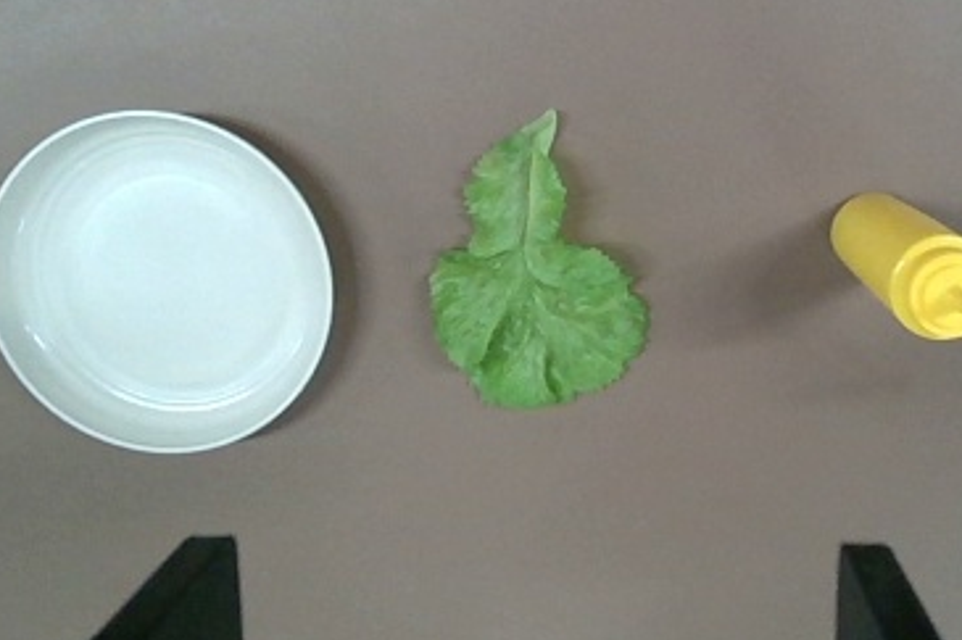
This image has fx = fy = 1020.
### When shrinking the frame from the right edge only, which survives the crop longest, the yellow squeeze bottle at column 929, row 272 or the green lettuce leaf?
the green lettuce leaf

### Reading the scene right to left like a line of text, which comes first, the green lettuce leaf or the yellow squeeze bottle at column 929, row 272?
the yellow squeeze bottle

